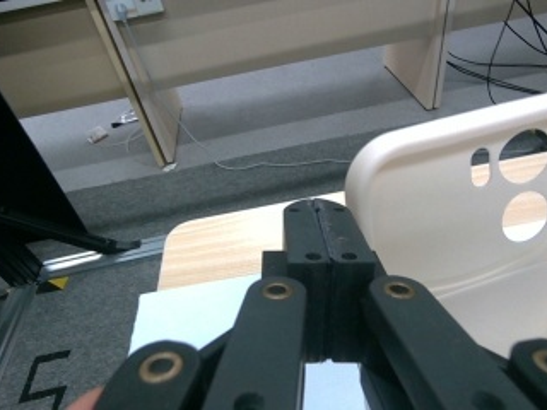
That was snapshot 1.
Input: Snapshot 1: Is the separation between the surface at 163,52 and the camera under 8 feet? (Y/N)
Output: Y
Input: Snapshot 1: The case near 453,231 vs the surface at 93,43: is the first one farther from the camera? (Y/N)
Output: N
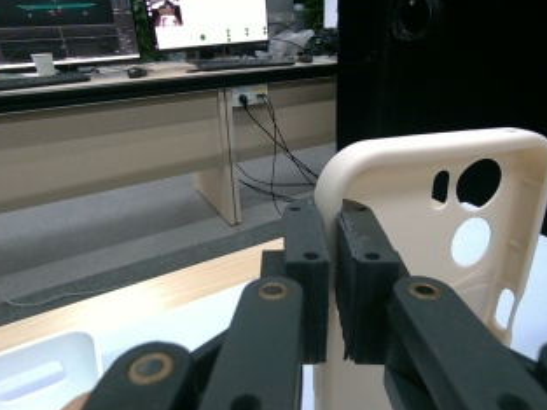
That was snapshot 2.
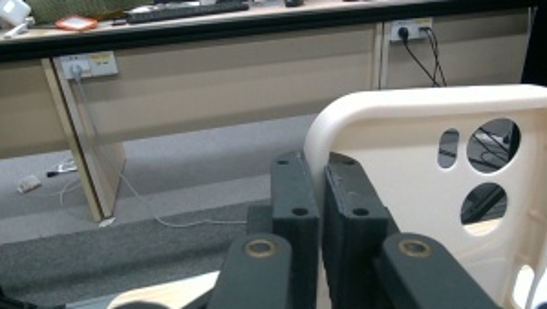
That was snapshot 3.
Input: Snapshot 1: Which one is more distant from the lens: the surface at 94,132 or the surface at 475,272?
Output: surface at 94,132
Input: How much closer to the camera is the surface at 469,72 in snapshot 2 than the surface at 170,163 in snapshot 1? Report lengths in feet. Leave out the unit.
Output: 1.7
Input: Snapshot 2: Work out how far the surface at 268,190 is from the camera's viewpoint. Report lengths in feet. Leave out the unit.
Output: 7.2
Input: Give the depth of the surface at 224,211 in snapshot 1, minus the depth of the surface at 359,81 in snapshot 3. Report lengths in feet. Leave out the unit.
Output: -0.8
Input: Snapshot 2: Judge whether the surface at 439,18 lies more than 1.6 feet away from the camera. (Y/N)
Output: Y
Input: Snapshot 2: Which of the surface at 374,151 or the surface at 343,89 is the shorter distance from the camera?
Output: surface at 374,151
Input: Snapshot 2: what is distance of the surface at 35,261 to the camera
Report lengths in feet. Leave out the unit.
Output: 5.7
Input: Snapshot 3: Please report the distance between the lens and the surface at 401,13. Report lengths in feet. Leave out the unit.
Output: 3.3
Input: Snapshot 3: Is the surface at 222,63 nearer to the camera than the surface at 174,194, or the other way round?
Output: surface at 222,63
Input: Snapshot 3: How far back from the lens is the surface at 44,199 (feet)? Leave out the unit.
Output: 5.8
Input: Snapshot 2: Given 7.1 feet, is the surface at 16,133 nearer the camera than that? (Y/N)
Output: Y
